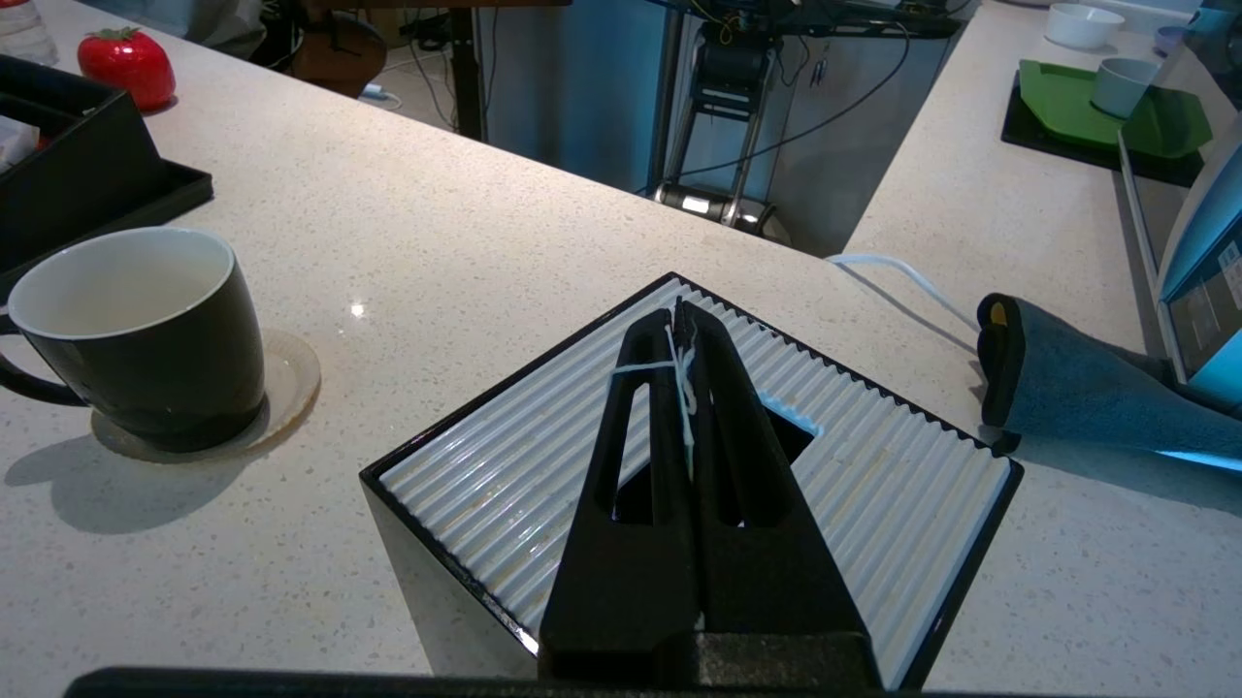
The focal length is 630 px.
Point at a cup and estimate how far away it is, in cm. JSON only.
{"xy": [136, 339], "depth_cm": 27.2}
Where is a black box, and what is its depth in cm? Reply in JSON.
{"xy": [486, 474], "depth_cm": 16.1}
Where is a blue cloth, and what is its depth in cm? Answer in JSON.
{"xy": [1076, 387], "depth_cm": 37.1}
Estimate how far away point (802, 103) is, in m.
1.415
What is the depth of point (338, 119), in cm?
64.9
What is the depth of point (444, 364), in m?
0.399
